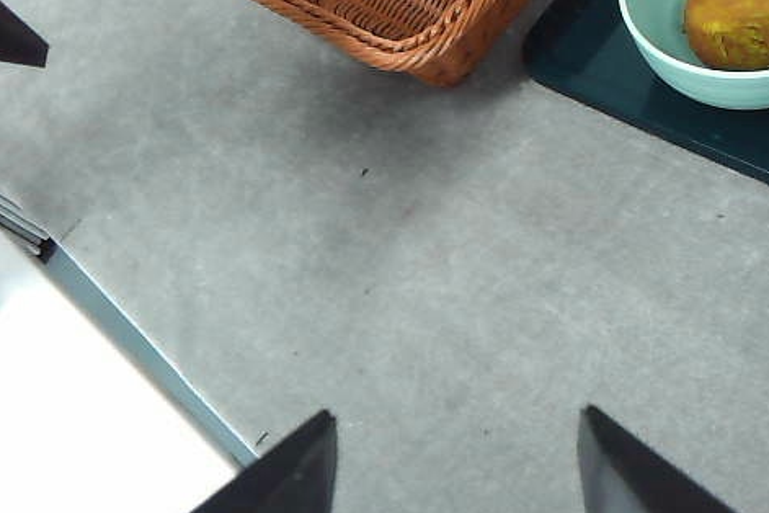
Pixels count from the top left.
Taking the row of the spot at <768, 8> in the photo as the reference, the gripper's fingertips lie below it.
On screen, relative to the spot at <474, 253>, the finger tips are lower.
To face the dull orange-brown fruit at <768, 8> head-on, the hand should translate 0.14 m right and 0.06 m up.
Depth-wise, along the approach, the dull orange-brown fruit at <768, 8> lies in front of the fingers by 0.24 m.
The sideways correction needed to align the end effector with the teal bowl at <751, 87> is 0.13 m right.
